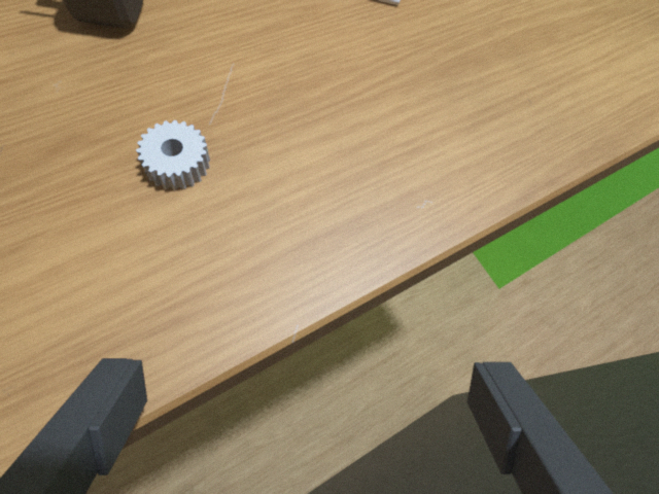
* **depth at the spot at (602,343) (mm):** 1183
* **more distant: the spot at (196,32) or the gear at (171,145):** spot at (196,32)
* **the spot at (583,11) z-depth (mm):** 228
